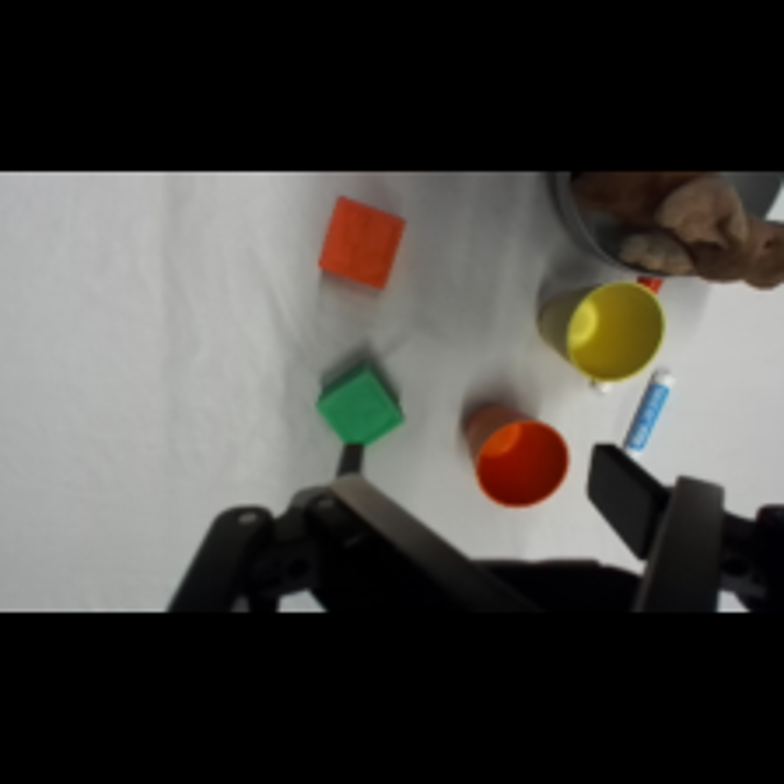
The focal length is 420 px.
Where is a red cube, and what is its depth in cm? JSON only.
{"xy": [362, 243], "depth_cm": 33.3}
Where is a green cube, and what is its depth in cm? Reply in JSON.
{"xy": [358, 404], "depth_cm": 36.5}
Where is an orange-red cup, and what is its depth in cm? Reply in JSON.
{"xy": [519, 460], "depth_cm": 41.9}
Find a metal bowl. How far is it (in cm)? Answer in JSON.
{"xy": [575, 225], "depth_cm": 34.6}
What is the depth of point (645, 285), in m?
0.401
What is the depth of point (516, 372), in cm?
42.3
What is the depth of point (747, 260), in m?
0.303
